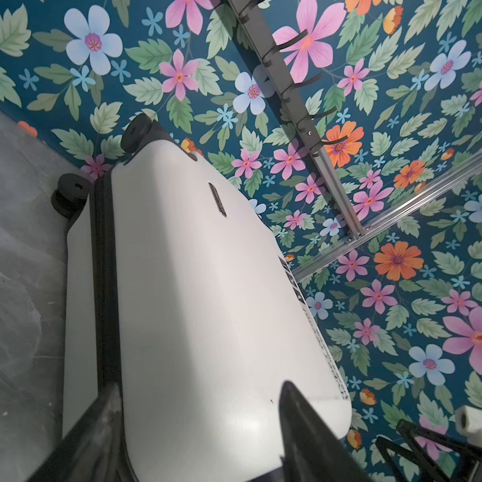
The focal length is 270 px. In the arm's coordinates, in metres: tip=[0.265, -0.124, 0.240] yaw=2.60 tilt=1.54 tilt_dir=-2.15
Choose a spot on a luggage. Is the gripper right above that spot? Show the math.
Luggage: at (186, 292)
Spot straight below the gripper: left of the picture
Gap right in the picture ≈ 0.025 m
Gap up in the picture ≈ 0.107 m
Picture right, in the arm's axes = (cos(yaw), sin(yaw)) = (cos(2.60), sin(2.60)) = (-0.857, 0.516)
Picture up, in the arm's axes = (-sin(yaw), cos(yaw)) = (-0.516, -0.857)
Move = gap right * picture right + gap up * picture up = 0.025 * (-0.857, 0.516) + 0.107 * (-0.516, -0.857) = (-0.077, -0.079) m
Target = tip + move = (0.265, -0.124) + (-0.077, -0.079) = (0.188, -0.203) m
Distance to move = sqrt((-0.077)^2 + (-0.079)^2) = 0.110 m
Lined up (within 0.02 m)? 0.110 >= 0.02, so no
